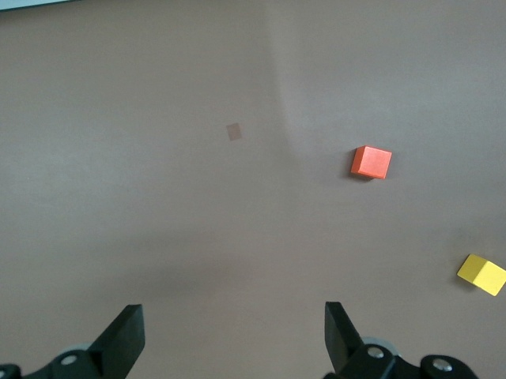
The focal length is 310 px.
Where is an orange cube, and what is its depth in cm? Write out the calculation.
Position in the image: (371, 161)
Edge pixels: (354, 158), (388, 166)
Span in the image = √((388 − 354)² + (166 − 158)²) = 35 px
Physical span ≈ 6.0 cm
Distance from the camera = focal length × physical span / span in the image = 310 × 6.0 / 35 = 53.1 cm
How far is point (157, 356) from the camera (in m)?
0.62
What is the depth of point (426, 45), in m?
0.57
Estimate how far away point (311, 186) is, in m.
0.59
